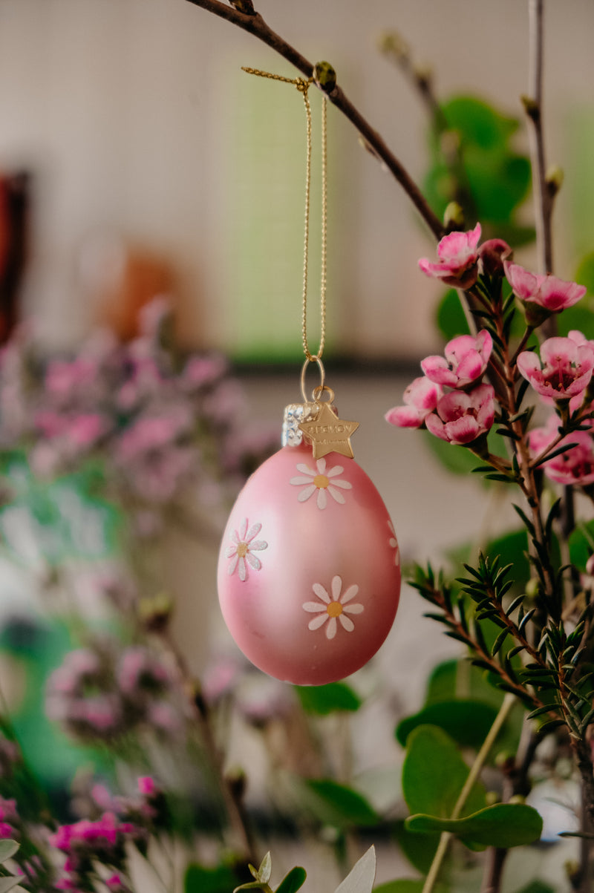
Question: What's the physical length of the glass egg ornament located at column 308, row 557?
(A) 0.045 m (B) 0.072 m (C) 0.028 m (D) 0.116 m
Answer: B

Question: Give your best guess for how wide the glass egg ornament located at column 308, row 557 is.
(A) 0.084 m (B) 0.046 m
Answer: B

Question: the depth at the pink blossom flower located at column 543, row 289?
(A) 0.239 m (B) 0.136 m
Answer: A

